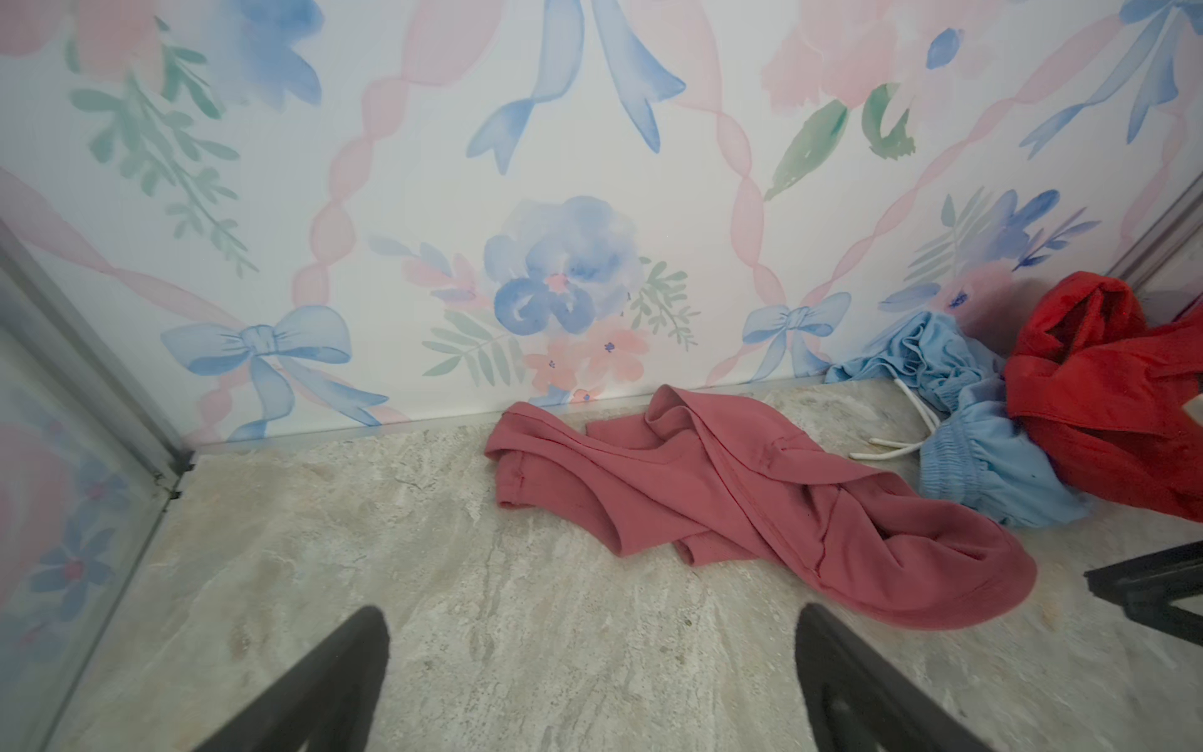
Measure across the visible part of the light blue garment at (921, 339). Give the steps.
Physical size ≈ 10.0 cm
Edges: (910, 387), (929, 311)
Size in the image = √((929 − 910)² + (387 − 311)²) = 78 px
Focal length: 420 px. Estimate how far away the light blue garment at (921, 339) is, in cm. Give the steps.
Distance from the camera = focal length × physical size / size in the image = 420 × 10.0 / 78 = 53.8 cm
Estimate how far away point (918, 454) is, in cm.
48.3
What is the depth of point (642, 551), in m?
0.379
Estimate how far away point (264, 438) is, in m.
0.436
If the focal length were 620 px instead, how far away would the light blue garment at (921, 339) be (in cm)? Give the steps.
Distance from the camera = focal length × physical size / size in the image = 620 × 10.0 / 78 = 79.5 cm
